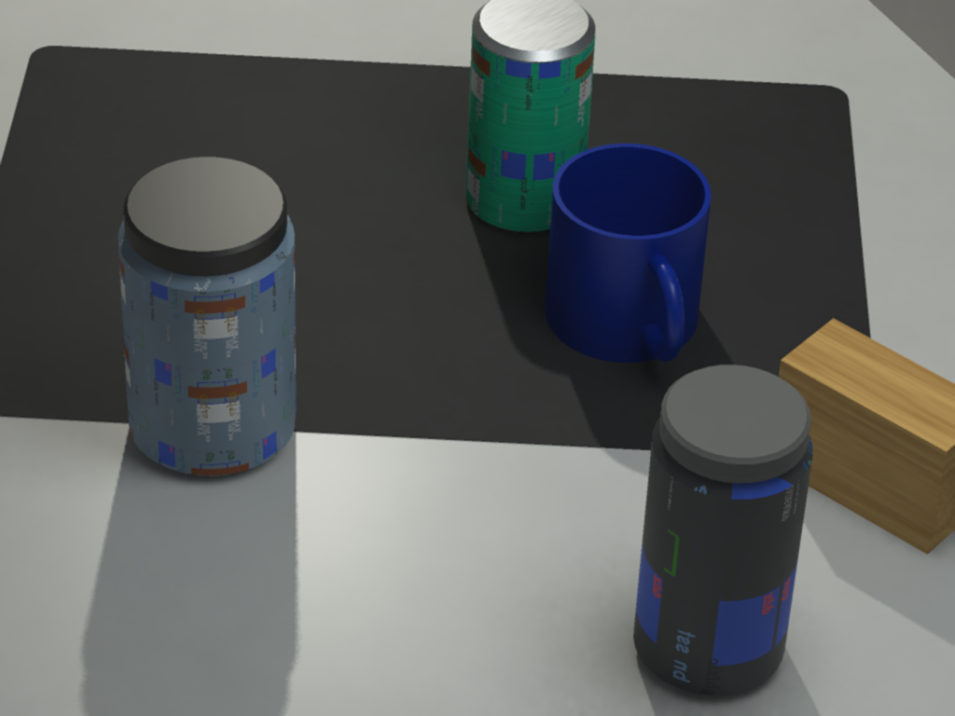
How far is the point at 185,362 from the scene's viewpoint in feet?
4.690

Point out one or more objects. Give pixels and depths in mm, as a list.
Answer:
- mug [627, 274]: 1523 mm
- jar [722, 529]: 1307 mm

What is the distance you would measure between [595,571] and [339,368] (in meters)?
0.194

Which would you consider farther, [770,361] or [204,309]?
[770,361]

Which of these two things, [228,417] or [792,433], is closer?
[792,433]

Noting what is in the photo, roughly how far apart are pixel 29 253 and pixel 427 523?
299mm

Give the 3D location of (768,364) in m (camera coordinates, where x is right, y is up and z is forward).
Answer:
(0.153, -0.003, 1.565)

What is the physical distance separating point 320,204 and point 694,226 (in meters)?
0.241

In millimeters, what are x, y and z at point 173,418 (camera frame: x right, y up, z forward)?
(-149, -29, 1456)

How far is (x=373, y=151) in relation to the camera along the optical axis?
5.564 ft

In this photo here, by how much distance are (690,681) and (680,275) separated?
252 mm

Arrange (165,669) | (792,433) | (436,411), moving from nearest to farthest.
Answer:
(792,433) < (165,669) < (436,411)

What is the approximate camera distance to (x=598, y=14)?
5.941 ft

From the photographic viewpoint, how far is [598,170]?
1574 millimetres

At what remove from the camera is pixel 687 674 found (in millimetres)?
1370

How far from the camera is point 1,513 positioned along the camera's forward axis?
1.460 meters

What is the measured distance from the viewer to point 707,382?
1.323 m

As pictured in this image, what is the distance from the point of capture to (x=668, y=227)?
1.592 m
